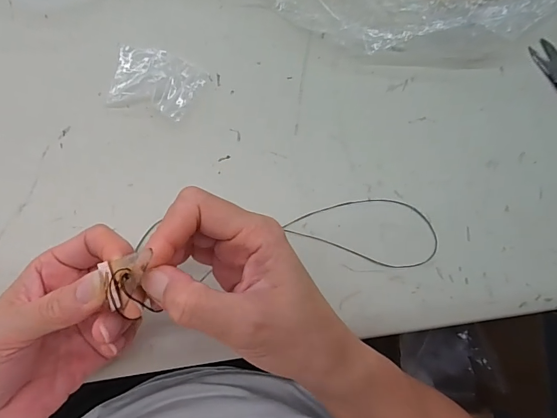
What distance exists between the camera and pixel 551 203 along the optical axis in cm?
34.4

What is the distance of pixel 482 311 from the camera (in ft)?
1.05

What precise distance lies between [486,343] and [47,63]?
101.8 cm

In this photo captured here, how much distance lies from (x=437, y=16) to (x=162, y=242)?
28.8cm

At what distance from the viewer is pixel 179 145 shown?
0.30 m

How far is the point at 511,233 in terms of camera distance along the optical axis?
1.092 feet

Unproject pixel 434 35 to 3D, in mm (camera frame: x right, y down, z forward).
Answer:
(127, -142, 331)

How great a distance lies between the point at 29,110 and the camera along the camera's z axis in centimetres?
28.4

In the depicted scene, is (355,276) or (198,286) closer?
(198,286)

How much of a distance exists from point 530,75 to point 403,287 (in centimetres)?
21.9

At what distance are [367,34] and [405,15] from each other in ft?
0.14

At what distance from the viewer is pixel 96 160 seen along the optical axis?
0.941ft

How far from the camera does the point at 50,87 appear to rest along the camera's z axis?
289 mm

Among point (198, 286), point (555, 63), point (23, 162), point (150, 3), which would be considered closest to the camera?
point (198, 286)

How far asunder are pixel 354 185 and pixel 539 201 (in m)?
0.16

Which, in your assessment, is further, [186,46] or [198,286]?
[186,46]

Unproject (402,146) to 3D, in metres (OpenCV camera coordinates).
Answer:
(0.101, -0.051, 0.328)

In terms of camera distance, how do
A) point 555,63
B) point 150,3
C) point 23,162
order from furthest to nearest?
point 555,63
point 150,3
point 23,162

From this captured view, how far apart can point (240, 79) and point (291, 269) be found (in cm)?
17.8

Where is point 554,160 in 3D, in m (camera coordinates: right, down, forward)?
(0.235, -0.041, 0.348)

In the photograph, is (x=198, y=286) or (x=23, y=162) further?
(x=23, y=162)

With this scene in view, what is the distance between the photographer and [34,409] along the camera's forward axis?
21.7 cm

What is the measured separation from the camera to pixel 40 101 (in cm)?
28.7
